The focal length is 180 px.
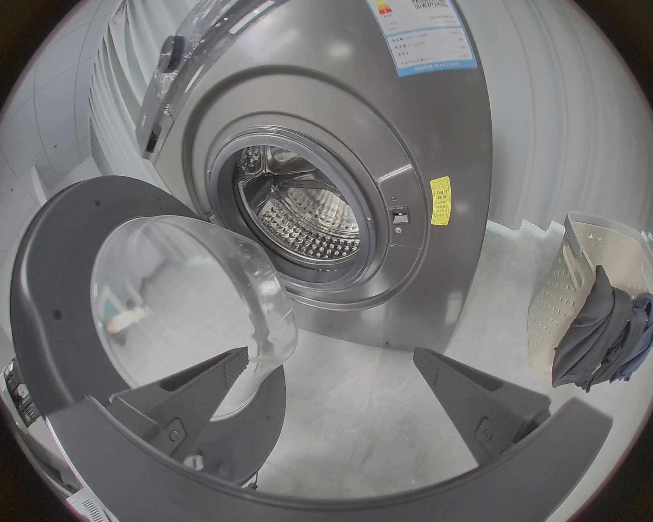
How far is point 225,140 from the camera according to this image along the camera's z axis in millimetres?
193

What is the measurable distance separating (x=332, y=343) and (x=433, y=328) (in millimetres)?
376

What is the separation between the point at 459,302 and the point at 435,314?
0.178 feet

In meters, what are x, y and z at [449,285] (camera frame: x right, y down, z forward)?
(0.174, 0.035, 0.220)

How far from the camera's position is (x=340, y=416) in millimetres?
399

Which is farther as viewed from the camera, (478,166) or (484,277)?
(484,277)

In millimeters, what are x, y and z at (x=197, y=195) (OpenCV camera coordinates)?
(-270, -135, 306)

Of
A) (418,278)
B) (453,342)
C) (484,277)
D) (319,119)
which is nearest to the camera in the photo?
(319,119)

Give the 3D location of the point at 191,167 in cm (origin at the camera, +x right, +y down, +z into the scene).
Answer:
(-24.6, -17.0, 25.0)

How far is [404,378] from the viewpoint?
419mm

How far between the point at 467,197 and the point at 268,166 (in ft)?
1.920

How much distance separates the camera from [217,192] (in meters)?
0.269

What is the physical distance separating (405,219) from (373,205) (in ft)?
0.130

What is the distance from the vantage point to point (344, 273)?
1.042 feet

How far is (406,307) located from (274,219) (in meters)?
0.489

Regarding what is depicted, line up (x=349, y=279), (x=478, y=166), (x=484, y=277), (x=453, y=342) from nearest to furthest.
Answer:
1. (x=478, y=166)
2. (x=349, y=279)
3. (x=453, y=342)
4. (x=484, y=277)

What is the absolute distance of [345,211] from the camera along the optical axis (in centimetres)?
54.3

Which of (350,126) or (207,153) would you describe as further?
(207,153)

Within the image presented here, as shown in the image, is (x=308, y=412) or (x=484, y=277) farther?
(x=484, y=277)

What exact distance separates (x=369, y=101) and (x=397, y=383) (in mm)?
588

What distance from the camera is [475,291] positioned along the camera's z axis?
50.3 centimetres

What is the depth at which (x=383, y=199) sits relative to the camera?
0.185 meters

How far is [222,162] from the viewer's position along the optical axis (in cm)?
21.9
